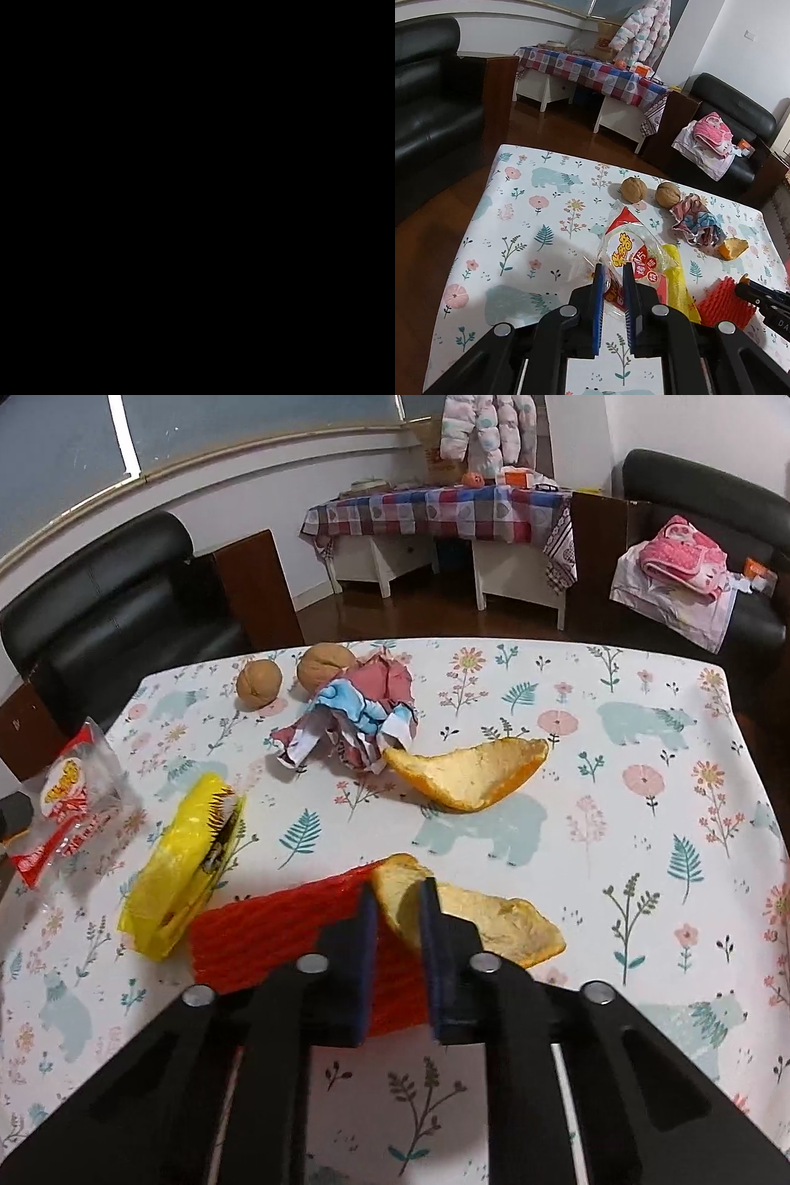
In terms of depth, which comes first from the camera: the surface at (550, 136) or the floral table at (532, 224)?
=> That's the floral table at (532, 224).
Estimate depth: the surface at (539, 376).
=> The depth is 0.043 m.
Say the depth of the surface at (709, 59).
=> It's roughly 1.396 m from the lens.
Which of these is closer to the viewer: the surface at (615, 90) or the surface at (633, 305)?
=> The closer one is the surface at (633, 305).
Along the viewing direction, how far away is the surface at (611, 187)?
=> The depth is 0.297 m.
What is the distance between the floral table at (532, 224) and the surface at (539, 376), measured point to point?
=> They're about 0.182 m apart.
Estimate depth: the surface at (722, 292).
=> 0.191 m from the camera.
